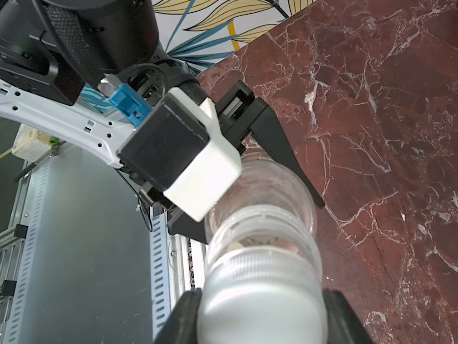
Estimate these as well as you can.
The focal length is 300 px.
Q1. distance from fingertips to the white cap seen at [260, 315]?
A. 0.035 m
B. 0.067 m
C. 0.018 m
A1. C

